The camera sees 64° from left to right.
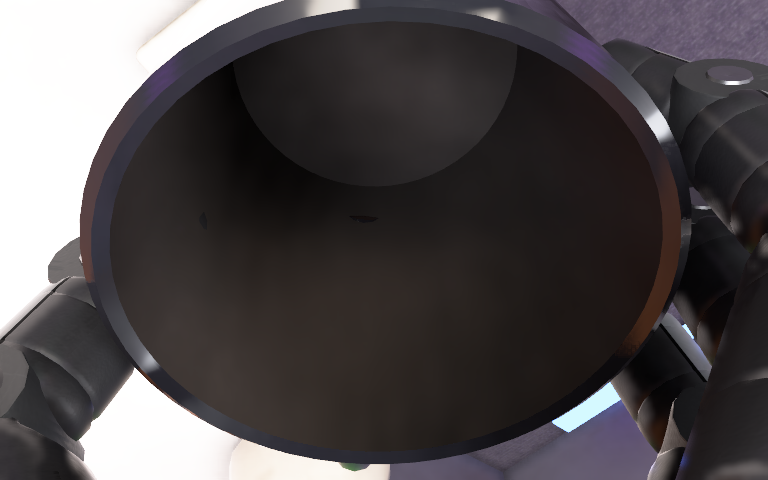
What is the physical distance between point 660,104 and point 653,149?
0.027 meters

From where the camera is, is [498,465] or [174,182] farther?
[498,465]

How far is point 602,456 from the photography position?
1.703 meters

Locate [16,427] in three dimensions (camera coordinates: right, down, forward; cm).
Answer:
(-4.9, 2.5, 8.1)

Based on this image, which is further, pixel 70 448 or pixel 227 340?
pixel 227 340

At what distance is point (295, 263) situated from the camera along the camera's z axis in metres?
0.153

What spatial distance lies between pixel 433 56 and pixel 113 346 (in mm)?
112

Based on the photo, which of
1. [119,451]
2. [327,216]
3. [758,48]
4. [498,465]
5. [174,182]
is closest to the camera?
[174,182]

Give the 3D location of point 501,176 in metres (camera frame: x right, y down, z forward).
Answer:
(0.031, -0.017, 0.164)

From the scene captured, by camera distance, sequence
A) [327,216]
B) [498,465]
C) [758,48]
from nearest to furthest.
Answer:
[327,216]
[758,48]
[498,465]

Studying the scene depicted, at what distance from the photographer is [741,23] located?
112.6 centimetres

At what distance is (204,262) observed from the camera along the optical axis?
0.126 m

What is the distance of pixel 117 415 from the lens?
551mm

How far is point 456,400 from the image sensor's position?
125 mm

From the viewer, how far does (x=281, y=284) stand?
145mm

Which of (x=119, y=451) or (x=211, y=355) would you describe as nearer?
(x=211, y=355)

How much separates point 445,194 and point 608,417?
1772mm

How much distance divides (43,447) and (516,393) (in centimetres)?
8.0

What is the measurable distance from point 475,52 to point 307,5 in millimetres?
109

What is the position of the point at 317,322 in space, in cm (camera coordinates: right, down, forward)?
(-1.5, 1.9, 14.1)

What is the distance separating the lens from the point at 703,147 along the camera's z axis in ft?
0.295

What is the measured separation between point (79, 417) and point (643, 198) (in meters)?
0.093

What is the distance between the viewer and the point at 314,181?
186 millimetres
